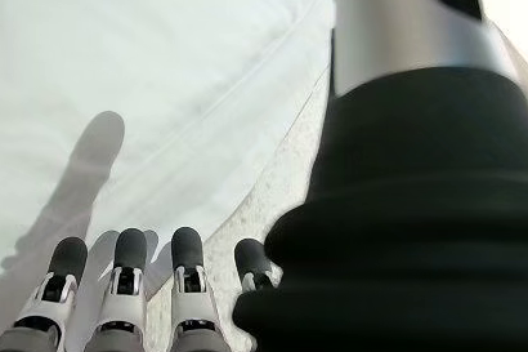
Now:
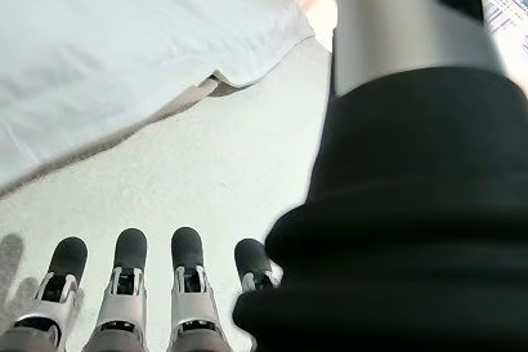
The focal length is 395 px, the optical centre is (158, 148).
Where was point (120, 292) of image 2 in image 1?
on the gripper
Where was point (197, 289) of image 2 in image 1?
on the gripper
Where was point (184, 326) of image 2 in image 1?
on the gripper
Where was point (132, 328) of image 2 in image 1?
on the gripper
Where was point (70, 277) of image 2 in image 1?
on the gripper
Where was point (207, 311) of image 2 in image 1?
on the gripper
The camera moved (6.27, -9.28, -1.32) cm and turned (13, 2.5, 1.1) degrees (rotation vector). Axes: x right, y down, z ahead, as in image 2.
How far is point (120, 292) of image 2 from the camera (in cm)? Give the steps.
In image 1: it moves with the camera, so can't triangulate
Depth ≈ 11.5 cm
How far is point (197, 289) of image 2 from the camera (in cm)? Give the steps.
In image 1: it moves with the camera, so can't triangulate
Depth ≈ 11.7 cm
